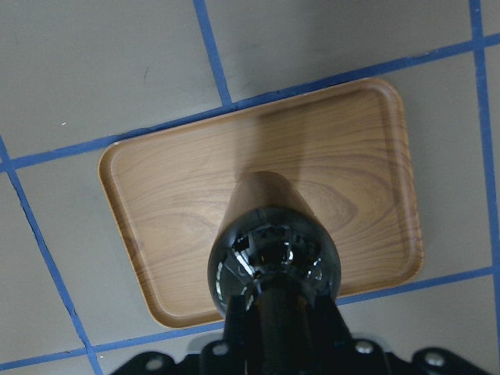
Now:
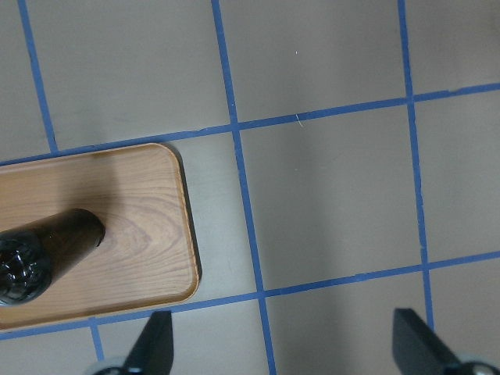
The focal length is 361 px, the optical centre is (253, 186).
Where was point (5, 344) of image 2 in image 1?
[181, 344]
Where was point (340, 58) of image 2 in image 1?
out of view
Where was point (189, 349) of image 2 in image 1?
[401, 338]
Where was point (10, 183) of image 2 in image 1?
[174, 152]
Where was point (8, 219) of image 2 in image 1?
[175, 198]
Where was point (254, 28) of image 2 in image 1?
out of view
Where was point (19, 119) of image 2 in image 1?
[178, 63]
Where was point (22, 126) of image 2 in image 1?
[183, 74]
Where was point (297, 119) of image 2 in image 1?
out of view
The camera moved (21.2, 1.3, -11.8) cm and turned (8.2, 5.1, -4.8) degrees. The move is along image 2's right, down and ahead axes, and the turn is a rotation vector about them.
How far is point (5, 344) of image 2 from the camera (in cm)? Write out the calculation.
Same point in image 1: (181, 344)
Lens distortion: small
With the camera's turn undone = (181, 344) rotated by (-8.2, -5.1, 4.8) degrees = (123, 406)
Disparity in x = 123 - 5 = 118 px
Pixels from centre = 123 - 253 = -130 px
Depth = (focal length * move right - pixels from centre * move ahead) / disparity = (361 * 21.2 - (-130) * (-11.8)) / 118 = (7653.2 - 1534) / 118 = 6119.2 / 118 = 51.9 cm
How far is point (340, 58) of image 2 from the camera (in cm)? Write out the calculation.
Same point in image 1: out of view, so can't triangulate
Depth: about 48.1 cm
